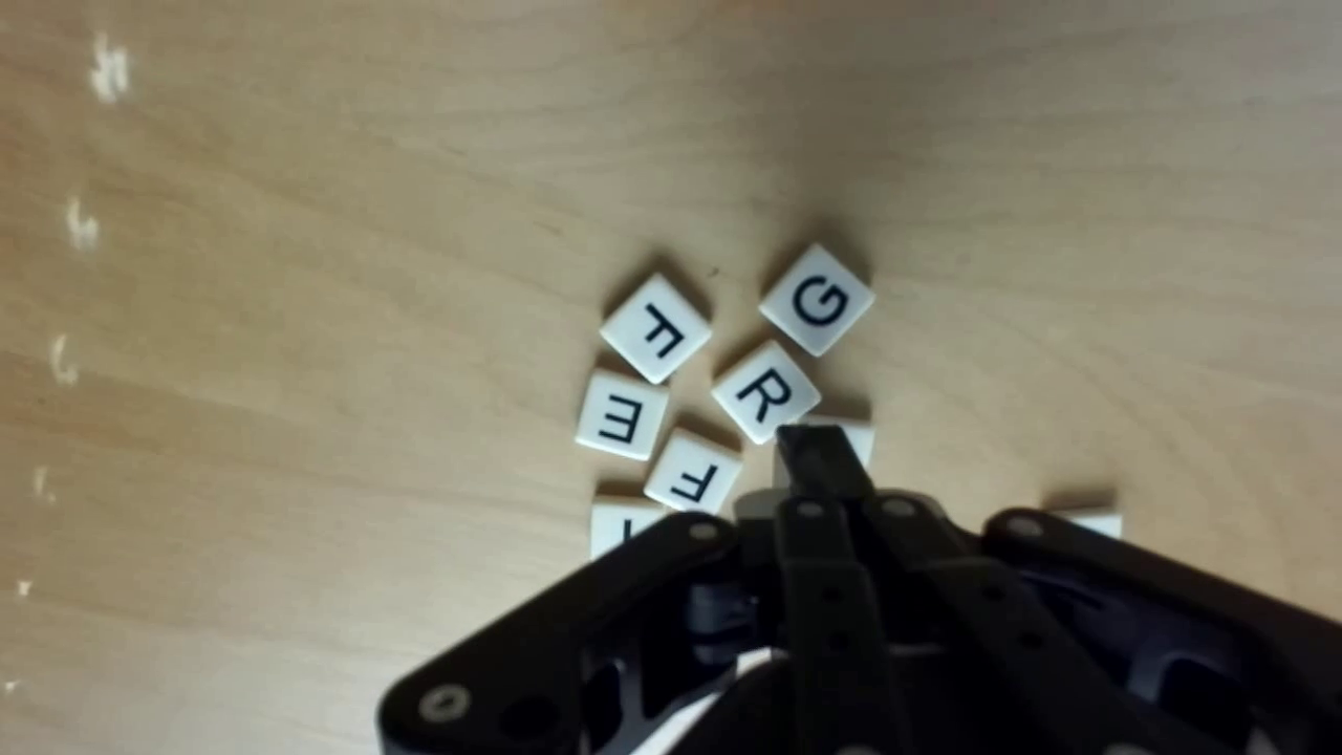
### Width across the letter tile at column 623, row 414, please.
roughly 19mm

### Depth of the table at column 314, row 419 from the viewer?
roughly 185mm

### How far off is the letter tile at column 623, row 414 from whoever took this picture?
roughly 177mm

